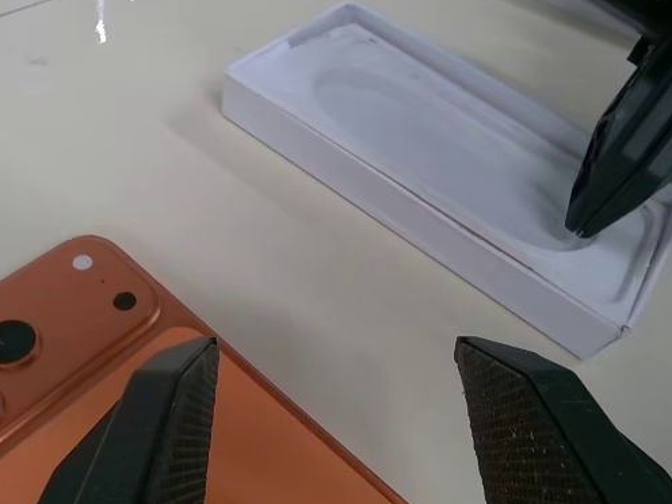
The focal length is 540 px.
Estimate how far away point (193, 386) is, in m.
0.082
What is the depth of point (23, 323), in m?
0.154
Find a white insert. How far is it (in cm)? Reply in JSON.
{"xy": [465, 130], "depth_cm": 24.0}
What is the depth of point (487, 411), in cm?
9.0
